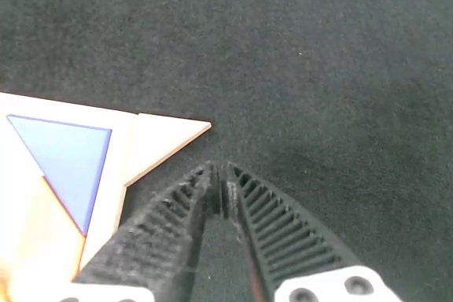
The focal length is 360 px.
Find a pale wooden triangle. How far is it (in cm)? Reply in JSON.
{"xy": [165, 139], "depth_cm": 17.1}
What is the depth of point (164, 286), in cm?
8.1
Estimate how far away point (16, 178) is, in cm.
15.9
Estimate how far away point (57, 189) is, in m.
0.160
